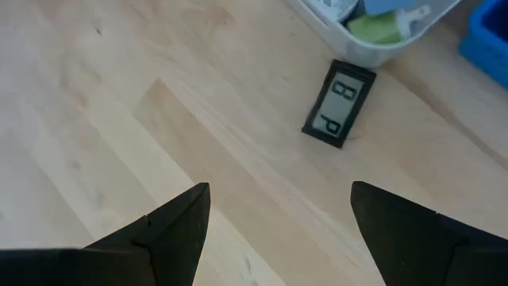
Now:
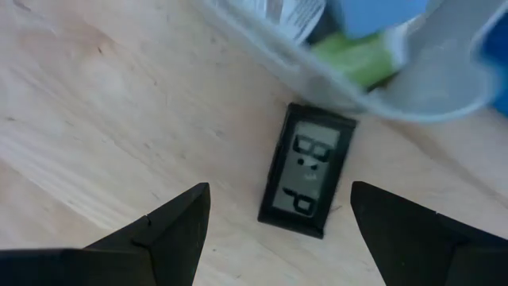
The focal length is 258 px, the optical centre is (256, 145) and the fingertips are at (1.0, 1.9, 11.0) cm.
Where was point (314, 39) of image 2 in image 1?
[351, 18]
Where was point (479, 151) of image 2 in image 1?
[472, 107]
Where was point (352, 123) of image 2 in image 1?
[372, 76]
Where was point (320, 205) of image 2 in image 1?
[343, 129]
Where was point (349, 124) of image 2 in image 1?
[371, 77]
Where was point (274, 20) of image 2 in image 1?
[328, 4]
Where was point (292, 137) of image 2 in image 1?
[332, 82]
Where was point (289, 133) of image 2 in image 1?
[330, 79]
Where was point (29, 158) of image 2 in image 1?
[176, 82]
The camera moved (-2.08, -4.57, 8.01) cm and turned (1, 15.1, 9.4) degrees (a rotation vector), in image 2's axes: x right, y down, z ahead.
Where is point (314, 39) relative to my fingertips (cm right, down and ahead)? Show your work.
Same point in image 1: (351, 18)
Lens distortion: small
Corrected for the turn = (351, 18) rotated by (-1, -15.1, -9.4) degrees = (259, 22)
Disparity in x = 259 - 314 = -55 px
Pixels from centre = 259 - 256 = 3 px
Depth = (focal length * move right - pixels from centre * move ahead) / disparity = (258 * (-2.08) - 3 * 8.01) / (-55) = (-536.64 - 24.03) / (-55) = -560.67 / (-55) = 10.2 cm
Right of the camera = (x - centre x) * depth / focal length = (314 - 256) * 10.2 / 258 = 2.3 cm
Down from the camera = (y - centre y) * depth / focal length = (39 - 145) * 10.2 / 258 = -4.2 cm
Offset = (right, down, depth) - fingertips = (2.3, -4.2, 10.2) - (1.0, 1.9, 11.0) = (1.3, -6.1, -0.8) cm
Between the fingers? no
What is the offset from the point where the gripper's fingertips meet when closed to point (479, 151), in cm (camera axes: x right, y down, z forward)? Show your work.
Same point in image 1: (472, 107)
Lens distortion: small
Corrected for the turn = (472, 107) rotated by (-1, -15.1, -9.4) degrees = (368, 93)
Disparity in x = 368 - 479 = -111 px
Pixels from centre = 368 - 256 = 112 px
Depth = (focal length * move right - pixels from centre * move ahead) / disparity = (258 * (-2.08) - 112 * 8.01) / (-111) = (-536.64 - 897.12) / (-111) = -1433.76 / (-111) = 12.9 cm
Right of the camera: about 11.4 cm
Down from the camera: about 0.3 cm
Offset = (right, down, depth) - fingertips = (11.4, 0.3, 12.9) - (1.0, 1.9, 11.0) = (10.4, -1.6, 1.9) cm
Between the fingers? no
